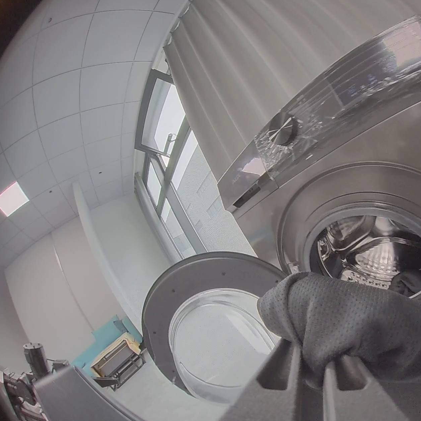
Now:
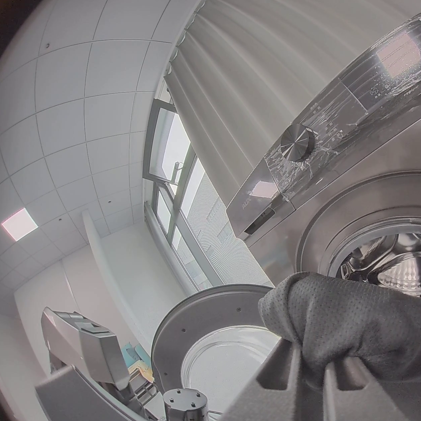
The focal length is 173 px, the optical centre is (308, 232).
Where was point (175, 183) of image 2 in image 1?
[167, 154]
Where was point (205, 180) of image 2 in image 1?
[197, 153]
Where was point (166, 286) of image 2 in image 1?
[154, 259]
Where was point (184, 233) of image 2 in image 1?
[174, 206]
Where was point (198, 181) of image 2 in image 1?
[191, 153]
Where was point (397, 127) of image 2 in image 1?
[369, 122]
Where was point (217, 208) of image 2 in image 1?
[208, 182]
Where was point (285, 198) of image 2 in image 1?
[270, 176]
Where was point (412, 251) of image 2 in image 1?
[389, 236]
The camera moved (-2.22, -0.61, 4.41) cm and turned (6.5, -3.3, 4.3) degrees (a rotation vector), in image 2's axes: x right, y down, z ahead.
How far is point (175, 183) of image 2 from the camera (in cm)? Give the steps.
In image 1: (167, 154)
Lens distortion: too large to triangulate
Depth by eye ≈ 202.0 cm
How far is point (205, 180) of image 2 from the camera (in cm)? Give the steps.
In image 1: (197, 153)
Lens distortion: too large to triangulate
Depth by eye ≈ 173.9 cm
